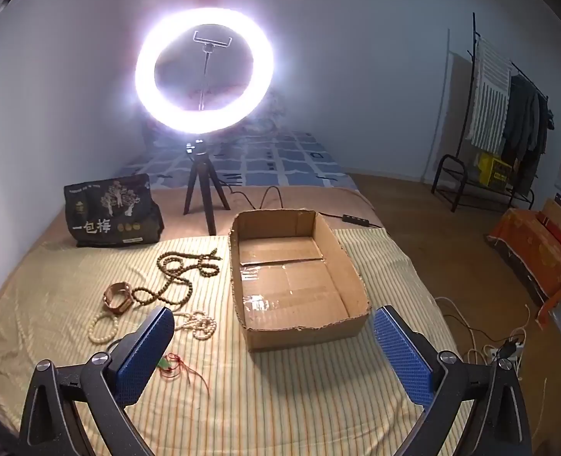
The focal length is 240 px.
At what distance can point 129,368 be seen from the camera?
0.193 ft

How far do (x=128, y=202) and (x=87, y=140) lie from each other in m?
0.55

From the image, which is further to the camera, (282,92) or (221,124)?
(282,92)

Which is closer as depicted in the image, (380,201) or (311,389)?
(311,389)

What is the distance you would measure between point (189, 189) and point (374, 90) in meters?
1.65

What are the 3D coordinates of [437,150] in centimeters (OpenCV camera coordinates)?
(142.9, -72.0, 173.9)

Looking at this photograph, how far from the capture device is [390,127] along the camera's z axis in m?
1.65

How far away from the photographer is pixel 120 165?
2.943ft

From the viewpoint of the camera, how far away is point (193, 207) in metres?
0.59

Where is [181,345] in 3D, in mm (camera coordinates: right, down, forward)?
(-135, 159, 275)

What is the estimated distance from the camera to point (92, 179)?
700 millimetres

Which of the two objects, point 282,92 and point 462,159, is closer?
point 282,92

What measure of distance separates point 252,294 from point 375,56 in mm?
1852

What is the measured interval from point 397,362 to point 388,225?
4.286 ft

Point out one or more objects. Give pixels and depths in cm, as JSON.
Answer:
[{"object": "empty box", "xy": [356, 287], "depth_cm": 32.4}]

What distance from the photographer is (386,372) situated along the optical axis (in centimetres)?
25.6

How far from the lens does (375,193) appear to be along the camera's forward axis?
1.58 meters

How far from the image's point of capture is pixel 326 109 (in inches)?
62.26
